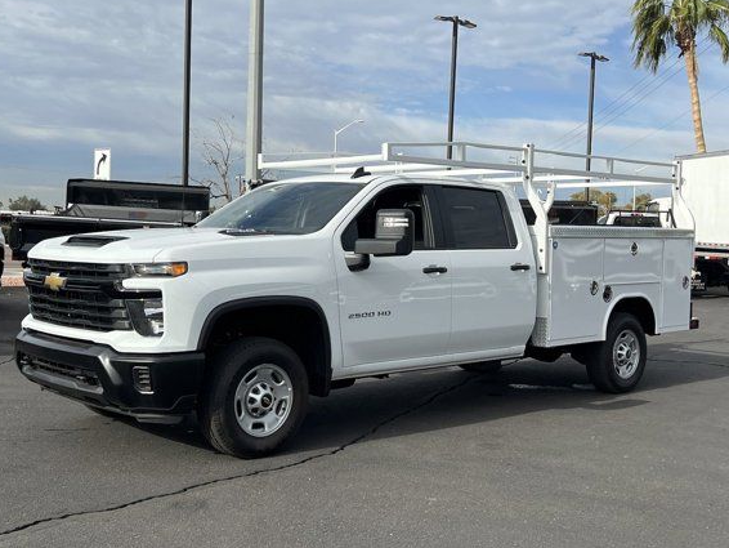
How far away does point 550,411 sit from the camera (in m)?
7.56

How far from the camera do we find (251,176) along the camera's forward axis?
1299cm

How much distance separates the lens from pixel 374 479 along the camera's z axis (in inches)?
211

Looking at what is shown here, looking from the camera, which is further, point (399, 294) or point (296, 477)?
point (399, 294)

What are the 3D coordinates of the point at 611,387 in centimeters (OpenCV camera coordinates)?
(246, 113, 831)

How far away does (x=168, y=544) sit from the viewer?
421cm

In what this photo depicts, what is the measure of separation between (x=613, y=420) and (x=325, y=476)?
10.0 ft

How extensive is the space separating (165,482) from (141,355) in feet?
2.66

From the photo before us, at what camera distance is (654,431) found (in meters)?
6.89

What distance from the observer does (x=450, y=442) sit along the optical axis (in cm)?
634

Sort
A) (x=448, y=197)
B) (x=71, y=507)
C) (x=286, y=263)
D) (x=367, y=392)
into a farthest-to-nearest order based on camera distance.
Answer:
(x=367, y=392) > (x=448, y=197) > (x=286, y=263) > (x=71, y=507)

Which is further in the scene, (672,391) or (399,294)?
(672,391)

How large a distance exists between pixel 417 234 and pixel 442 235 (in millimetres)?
232

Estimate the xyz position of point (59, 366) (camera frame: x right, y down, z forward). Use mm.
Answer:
(-2058, 626, 5595)

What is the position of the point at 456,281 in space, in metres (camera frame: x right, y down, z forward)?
(0.74, 0.06, 6.73)

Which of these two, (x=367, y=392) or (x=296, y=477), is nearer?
(x=296, y=477)

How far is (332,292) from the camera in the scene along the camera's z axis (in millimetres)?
5923

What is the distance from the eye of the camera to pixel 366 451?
6.00 meters

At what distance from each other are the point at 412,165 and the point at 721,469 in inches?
135

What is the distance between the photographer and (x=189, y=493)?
5.00 metres

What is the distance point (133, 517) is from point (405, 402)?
3.62m

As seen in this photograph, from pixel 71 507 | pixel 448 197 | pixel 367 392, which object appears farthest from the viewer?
pixel 367 392

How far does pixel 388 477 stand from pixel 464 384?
11.5ft
